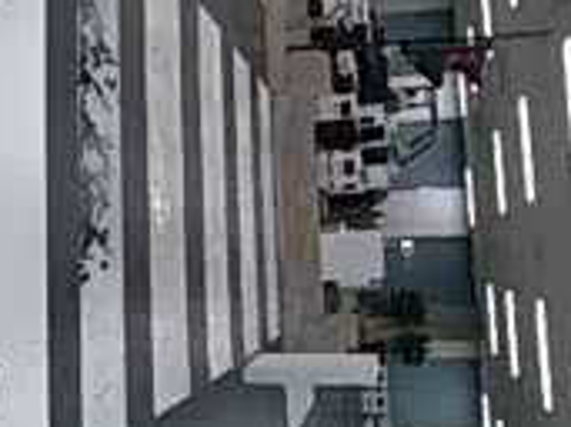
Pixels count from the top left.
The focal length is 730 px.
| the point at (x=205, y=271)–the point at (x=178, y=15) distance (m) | 1.4 |
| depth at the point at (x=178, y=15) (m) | 3.8 |
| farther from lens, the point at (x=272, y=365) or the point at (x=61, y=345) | point at (x=272, y=365) |
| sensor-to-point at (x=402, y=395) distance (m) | 14.5 |
